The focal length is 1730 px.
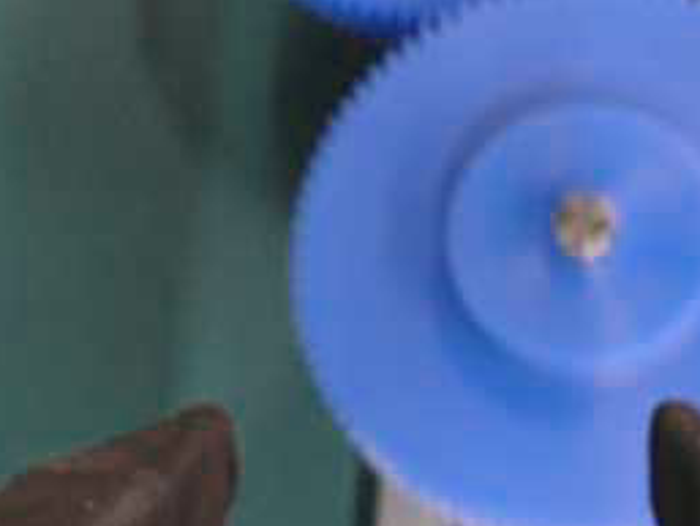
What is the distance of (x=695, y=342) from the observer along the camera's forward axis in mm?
332

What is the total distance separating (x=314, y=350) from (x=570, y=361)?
54mm

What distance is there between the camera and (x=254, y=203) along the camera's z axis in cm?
43.1

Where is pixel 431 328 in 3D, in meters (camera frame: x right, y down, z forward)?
(0.016, 0.013, 0.344)

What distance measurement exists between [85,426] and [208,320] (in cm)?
3.8

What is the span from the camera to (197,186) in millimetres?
436

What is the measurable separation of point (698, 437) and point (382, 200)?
0.214m

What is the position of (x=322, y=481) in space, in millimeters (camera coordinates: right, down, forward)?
(-6, 50, 399)

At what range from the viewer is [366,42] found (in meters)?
0.442

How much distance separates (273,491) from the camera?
1.313 feet

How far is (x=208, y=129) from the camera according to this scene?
442 millimetres

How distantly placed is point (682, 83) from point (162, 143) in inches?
5.77

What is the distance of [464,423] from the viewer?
1.106 ft

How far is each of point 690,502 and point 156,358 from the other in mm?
289

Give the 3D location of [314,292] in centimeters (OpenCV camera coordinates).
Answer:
(-0.7, 0.6, 35.4)

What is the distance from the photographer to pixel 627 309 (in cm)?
32.9

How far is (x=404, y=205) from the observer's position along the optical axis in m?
0.354
